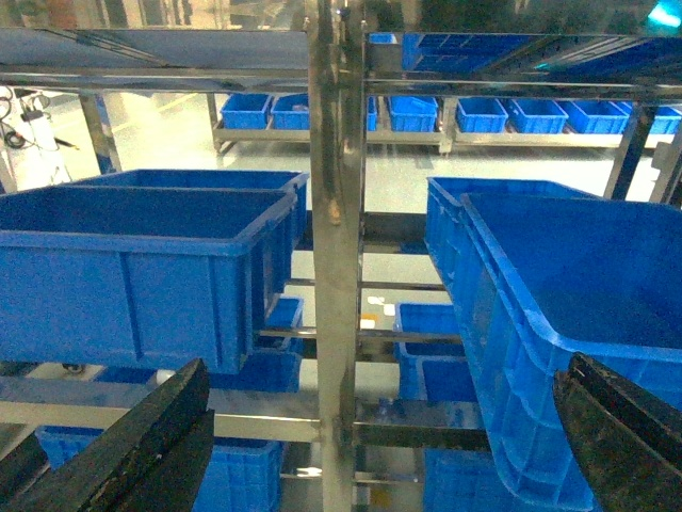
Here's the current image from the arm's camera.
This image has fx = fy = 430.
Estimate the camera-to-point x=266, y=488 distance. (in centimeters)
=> approximately 74.5 cm
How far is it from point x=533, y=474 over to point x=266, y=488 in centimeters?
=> approximately 53.7 cm
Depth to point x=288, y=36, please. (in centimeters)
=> approximately 30.4 cm
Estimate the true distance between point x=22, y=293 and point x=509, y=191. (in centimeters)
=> approximately 102.2 cm
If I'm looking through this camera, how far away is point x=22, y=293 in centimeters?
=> approximately 49.7 cm
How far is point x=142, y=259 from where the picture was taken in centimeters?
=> approximately 46.9 cm
